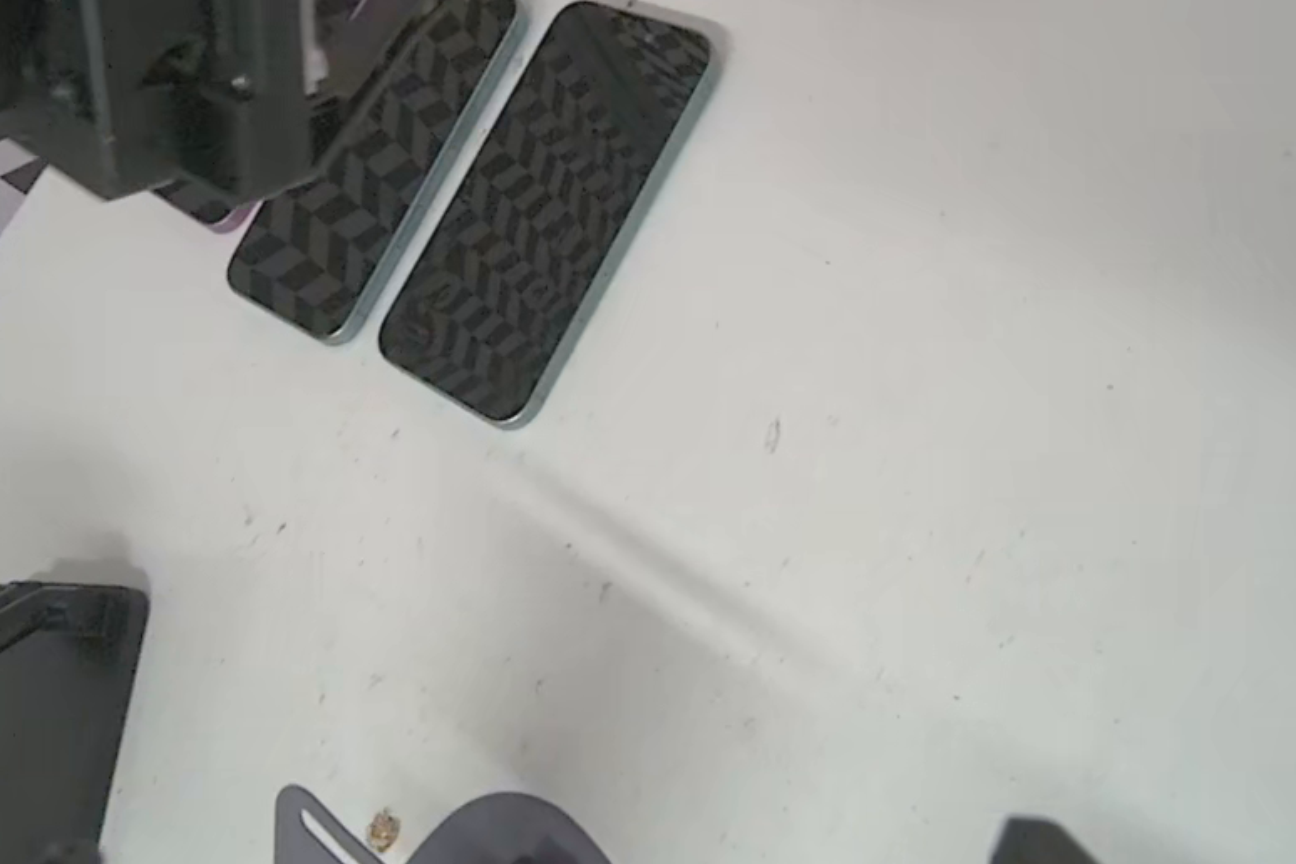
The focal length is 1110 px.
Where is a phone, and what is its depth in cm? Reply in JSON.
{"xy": [536, 218], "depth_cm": 39.6}
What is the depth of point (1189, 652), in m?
0.272
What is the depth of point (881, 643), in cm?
30.0
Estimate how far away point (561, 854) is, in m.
0.311
